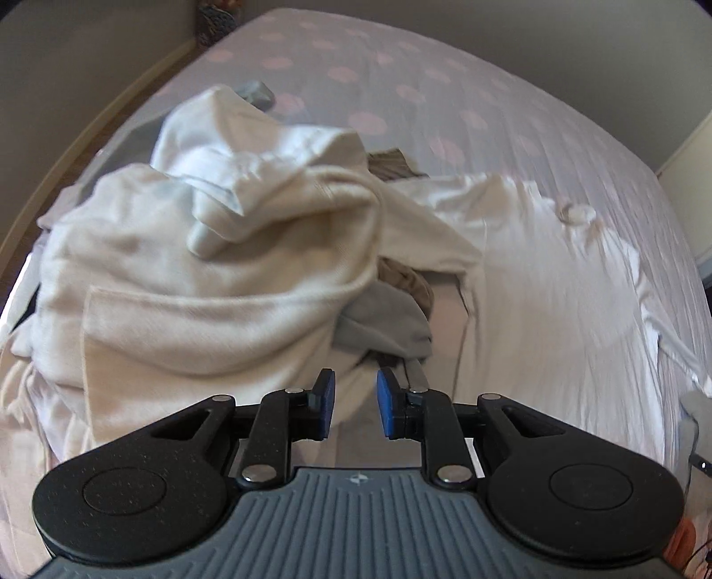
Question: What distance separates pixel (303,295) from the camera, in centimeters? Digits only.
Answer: 22.1

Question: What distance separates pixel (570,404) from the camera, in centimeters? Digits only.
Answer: 39.0

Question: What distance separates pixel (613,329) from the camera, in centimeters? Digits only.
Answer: 46.8

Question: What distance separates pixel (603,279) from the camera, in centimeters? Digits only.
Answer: 50.8

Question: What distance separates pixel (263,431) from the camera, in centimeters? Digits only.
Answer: 7.5

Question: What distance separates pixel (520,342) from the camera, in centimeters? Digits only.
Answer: 40.9

